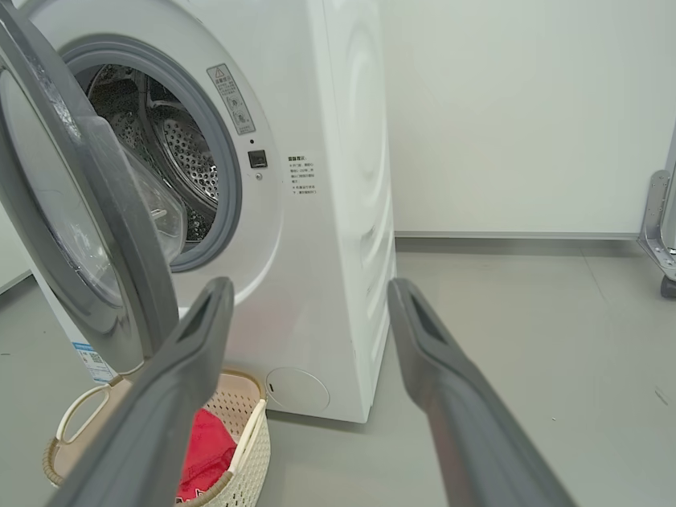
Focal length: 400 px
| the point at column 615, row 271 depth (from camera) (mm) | 952 |
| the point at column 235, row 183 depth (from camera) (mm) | 487 |
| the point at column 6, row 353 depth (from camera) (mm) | 912 |
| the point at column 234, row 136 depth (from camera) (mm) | 465 |
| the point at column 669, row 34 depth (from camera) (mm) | 770 |
